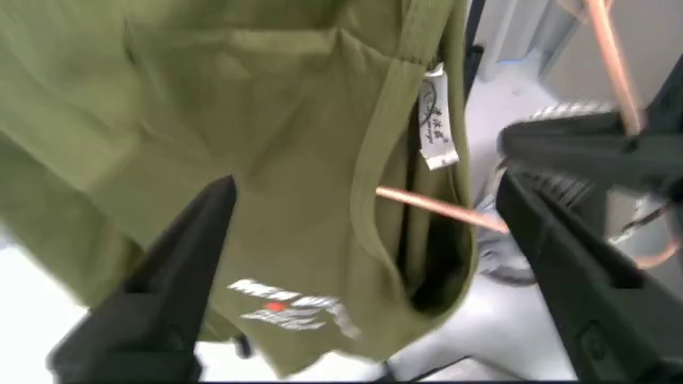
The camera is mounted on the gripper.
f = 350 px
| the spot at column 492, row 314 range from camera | 109.7 cm |
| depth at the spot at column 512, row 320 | 108.3 cm |
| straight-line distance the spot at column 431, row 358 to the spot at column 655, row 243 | 88.7 cm |
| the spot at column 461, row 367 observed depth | 101.2 cm |
